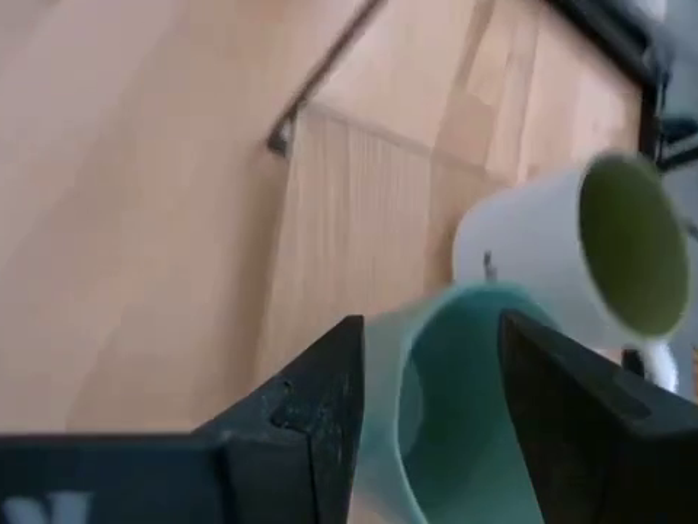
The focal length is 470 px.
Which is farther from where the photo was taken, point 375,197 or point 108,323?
point 375,197

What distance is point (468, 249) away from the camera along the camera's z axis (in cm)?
26.1

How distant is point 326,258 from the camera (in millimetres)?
244

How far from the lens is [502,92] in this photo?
1.334 ft

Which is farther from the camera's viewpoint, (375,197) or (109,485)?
(375,197)

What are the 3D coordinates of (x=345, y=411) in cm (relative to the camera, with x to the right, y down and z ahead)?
(-0.1, 2.8, 8.8)

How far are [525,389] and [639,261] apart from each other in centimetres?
20.9

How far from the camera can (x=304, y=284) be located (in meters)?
0.235

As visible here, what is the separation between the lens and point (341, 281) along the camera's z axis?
244mm

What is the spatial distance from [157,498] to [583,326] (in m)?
0.211

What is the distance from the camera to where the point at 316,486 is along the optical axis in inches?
2.81

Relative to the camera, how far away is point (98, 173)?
0.242 m

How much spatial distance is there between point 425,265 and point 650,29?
0.484 m

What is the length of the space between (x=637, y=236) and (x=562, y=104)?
0.246 meters

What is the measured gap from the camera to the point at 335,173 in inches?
10.16

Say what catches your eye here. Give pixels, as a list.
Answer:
- teal mug [457, 393]

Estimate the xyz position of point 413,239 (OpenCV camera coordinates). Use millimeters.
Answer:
(38, -13, 271)

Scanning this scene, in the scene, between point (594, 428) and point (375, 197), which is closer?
point (594, 428)
